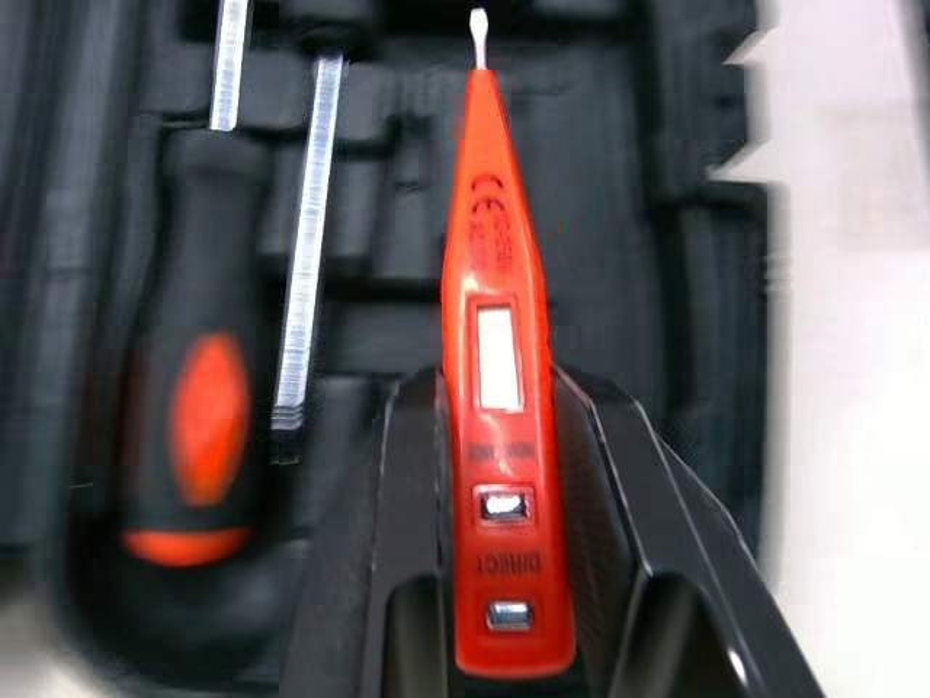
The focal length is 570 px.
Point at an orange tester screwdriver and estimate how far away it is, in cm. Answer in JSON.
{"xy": [494, 365], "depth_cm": 9.1}
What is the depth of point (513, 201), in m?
0.102
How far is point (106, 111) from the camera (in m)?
0.122
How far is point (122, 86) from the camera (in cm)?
12.4
